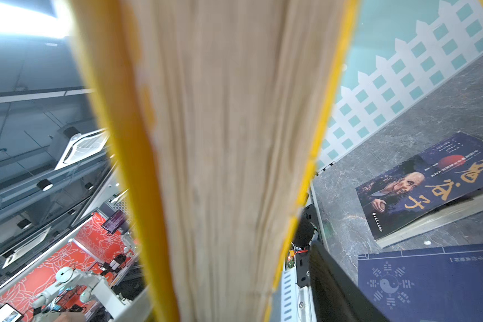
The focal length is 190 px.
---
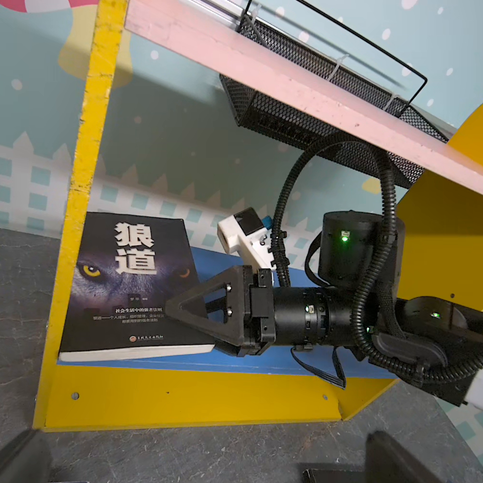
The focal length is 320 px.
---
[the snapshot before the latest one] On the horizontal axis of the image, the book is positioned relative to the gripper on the right.
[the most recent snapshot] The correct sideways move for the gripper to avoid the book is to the right.
